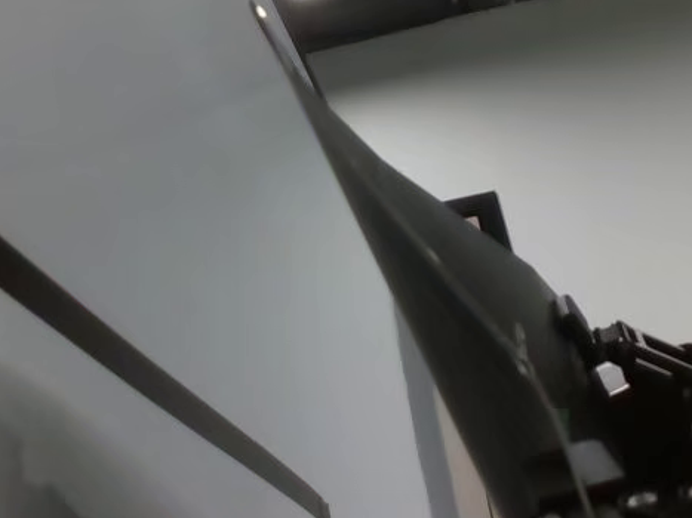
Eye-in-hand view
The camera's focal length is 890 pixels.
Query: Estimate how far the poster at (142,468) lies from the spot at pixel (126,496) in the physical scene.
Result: Roughly 0.7 inches in a straight line.
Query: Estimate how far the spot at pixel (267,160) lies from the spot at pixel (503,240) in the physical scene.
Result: Roughly 62.8 inches in a straight line.
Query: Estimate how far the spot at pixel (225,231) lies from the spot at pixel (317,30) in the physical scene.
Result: Roughly 88.1 inches in a straight line.
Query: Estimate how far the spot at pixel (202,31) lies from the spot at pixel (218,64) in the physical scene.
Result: Roughly 0.9 inches in a straight line.
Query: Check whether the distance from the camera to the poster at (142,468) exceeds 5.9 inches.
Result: yes
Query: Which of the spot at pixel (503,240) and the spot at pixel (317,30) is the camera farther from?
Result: Looks like the spot at pixel (317,30).
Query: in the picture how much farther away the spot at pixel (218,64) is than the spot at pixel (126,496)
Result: Something like 10.0 inches.
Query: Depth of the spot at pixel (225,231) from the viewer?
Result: It's about 17.6 inches away.
